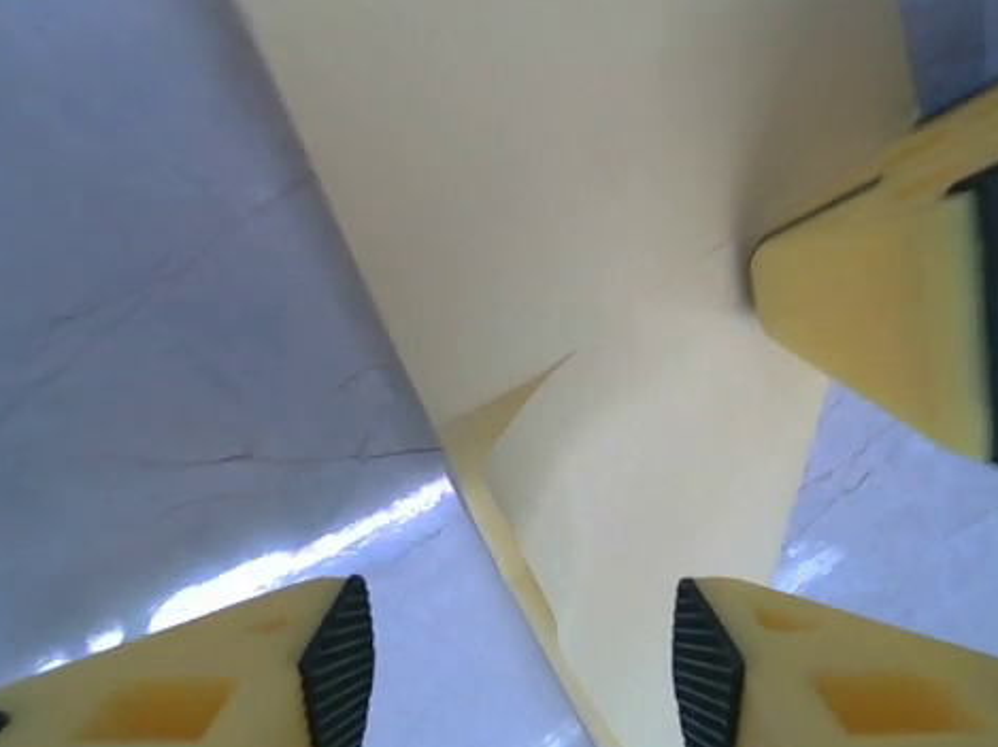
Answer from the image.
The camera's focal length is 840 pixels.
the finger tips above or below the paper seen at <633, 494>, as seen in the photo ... below
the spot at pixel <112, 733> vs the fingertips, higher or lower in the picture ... lower
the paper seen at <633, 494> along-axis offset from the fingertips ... 3.8 cm
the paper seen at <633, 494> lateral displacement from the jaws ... right: 1.8 cm
